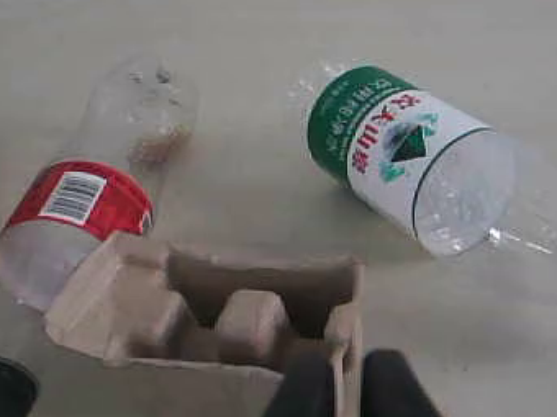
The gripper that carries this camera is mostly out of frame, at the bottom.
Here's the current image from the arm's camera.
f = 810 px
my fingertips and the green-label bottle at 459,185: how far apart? Around 25.2 cm
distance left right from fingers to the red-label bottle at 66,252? Left: 12.1 cm
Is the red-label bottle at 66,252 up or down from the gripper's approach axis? Down
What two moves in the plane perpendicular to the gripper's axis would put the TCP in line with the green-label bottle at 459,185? Right: 5.3 cm / down: 5.2 cm
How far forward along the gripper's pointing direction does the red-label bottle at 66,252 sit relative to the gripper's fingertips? Around 22.3 cm
